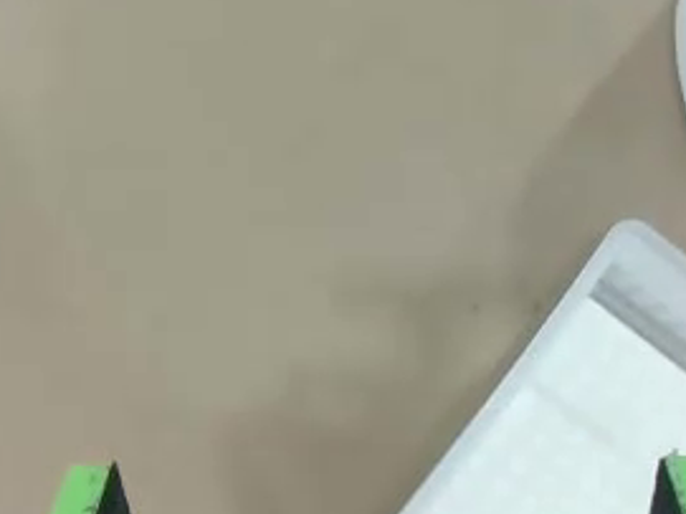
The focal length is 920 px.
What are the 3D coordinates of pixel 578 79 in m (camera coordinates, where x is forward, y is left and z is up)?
(0.396, -0.104, 0.079)

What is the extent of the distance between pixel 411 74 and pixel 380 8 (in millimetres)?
34

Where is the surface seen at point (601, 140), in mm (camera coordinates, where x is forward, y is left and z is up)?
(393, -113, 51)

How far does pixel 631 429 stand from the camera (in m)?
0.38

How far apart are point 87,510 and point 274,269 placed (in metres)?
0.28

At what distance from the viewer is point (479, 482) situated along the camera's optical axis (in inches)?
14.92

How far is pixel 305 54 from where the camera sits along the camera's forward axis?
0.40 meters

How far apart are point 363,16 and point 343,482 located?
20.4 centimetres

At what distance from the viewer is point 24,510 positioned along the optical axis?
1.282 ft

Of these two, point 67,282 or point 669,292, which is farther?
point 67,282

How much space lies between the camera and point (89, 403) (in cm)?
39.3

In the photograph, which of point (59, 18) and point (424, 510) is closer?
point (424, 510)

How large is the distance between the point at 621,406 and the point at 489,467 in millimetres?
62

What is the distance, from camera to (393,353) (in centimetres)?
38.9

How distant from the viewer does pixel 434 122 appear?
39.6 centimetres

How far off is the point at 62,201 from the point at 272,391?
12.6cm

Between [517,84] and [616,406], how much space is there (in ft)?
0.48

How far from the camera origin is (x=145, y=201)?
1.309 feet

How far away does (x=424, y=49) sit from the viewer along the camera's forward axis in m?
0.40

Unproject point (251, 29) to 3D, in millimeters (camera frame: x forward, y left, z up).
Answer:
(403, 42, 101)

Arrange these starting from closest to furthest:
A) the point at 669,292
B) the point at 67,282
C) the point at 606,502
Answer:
the point at 669,292
the point at 606,502
the point at 67,282

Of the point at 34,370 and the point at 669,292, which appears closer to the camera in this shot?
the point at 669,292

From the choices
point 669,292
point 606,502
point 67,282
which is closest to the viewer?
point 669,292
